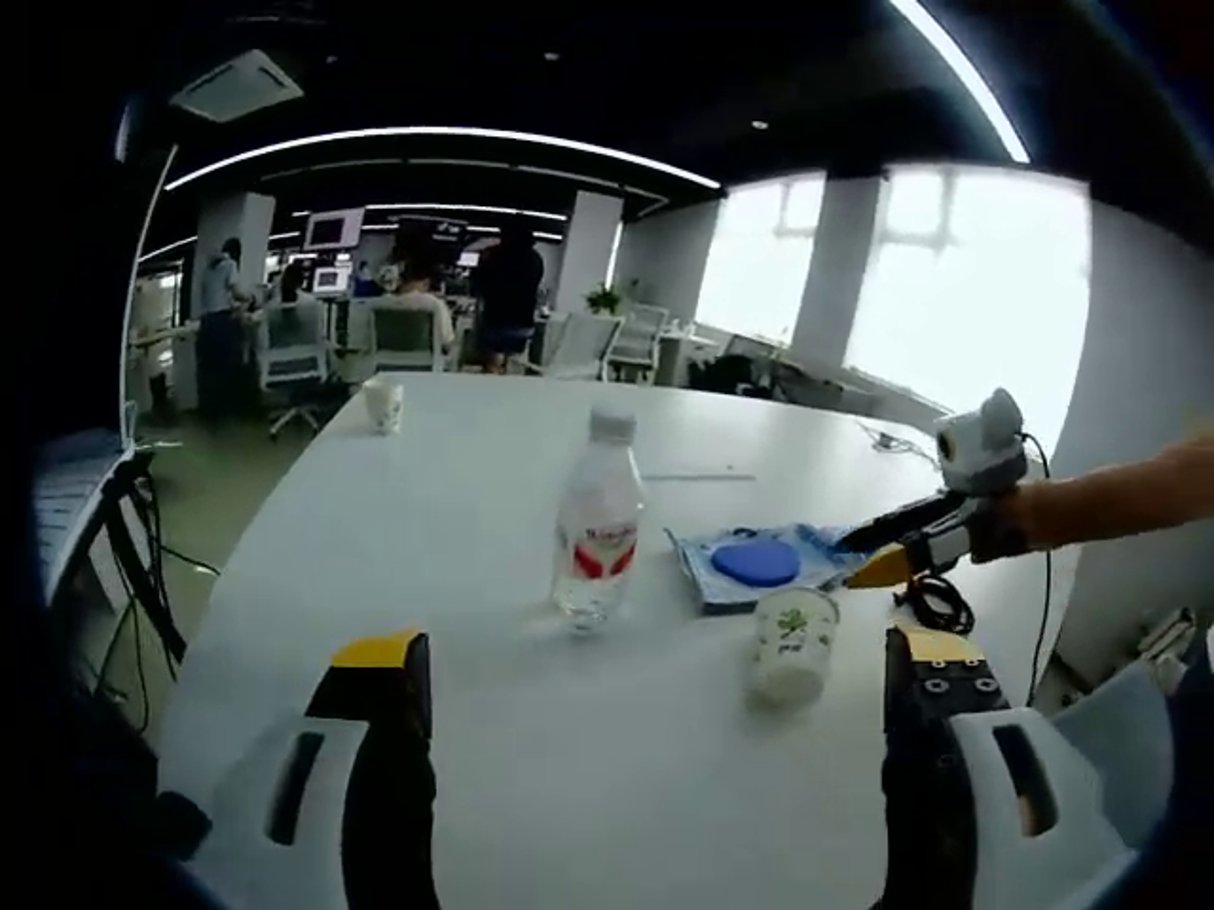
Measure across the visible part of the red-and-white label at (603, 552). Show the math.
Real size ≈ 4.6 cm
Opposite edges: (569, 558), (635, 548)
Size in the image = √((635 - 569)² + (558 - 548)²) = 67 px
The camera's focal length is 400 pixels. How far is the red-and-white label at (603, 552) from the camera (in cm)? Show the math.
Distance from the camera = focal length × real size / size in the image = 400 × 4.6 / 67 = 27.5 cm
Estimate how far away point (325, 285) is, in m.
2.165
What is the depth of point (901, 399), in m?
2.276
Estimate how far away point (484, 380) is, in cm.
94.4
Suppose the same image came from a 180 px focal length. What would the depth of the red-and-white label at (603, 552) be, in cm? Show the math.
Distance from the camera = focal length × real size / size in the image = 180 × 4.6 / 67 = 12.4 cm
